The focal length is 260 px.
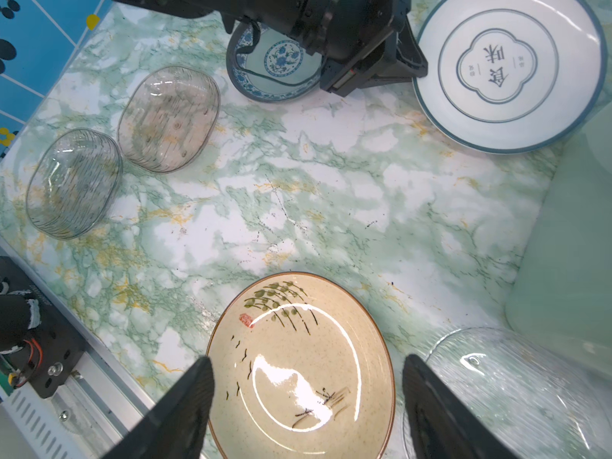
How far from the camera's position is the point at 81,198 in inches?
14.30

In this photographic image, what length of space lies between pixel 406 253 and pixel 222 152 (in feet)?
0.829

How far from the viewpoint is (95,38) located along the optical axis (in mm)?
426

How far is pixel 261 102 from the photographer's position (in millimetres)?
316

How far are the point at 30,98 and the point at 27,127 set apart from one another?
96 millimetres

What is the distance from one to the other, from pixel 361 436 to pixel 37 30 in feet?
2.410

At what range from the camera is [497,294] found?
9.57 inches

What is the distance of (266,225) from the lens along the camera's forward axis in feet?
0.991

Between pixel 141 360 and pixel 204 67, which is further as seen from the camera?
pixel 204 67

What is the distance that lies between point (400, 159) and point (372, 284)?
0.436 ft

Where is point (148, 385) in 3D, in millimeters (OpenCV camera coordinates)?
(-178, 165, 293)

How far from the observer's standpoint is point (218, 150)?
335 millimetres

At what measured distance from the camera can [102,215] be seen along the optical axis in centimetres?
34.9

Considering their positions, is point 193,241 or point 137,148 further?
point 137,148

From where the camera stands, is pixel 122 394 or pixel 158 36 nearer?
pixel 122 394

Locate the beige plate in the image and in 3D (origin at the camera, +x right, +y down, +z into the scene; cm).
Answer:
(287, 318), at (-1.8, 8.7, 27.1)

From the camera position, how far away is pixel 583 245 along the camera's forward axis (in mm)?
174

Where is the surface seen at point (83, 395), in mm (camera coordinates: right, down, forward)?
(-261, 181, 306)
